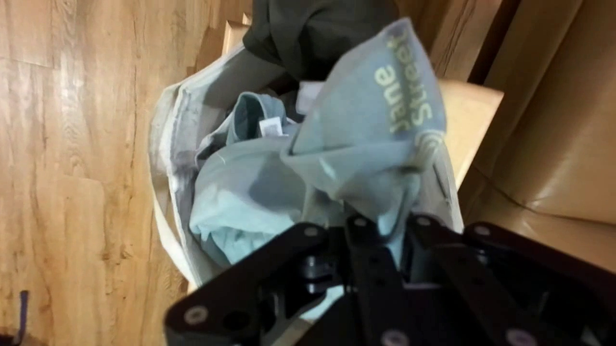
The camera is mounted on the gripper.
Could you estimate how far the pale blue garment at (356, 122) is from the camera?
5.5 inches
Tell which is farther away: the spot at (556, 100) or the spot at (245, 30).
the spot at (556, 100)
At what distance from the camera does the spot at (493, 245) appear?
4.5 inches
Depth estimate for the spot at (358, 113), please.
5.5 inches
Along the viewing direction, how far away is the spot at (149, 205)?
46.6 inches
dist the spot at (149, 205) to the pale blue garment at (356, 122)?
46.8 inches
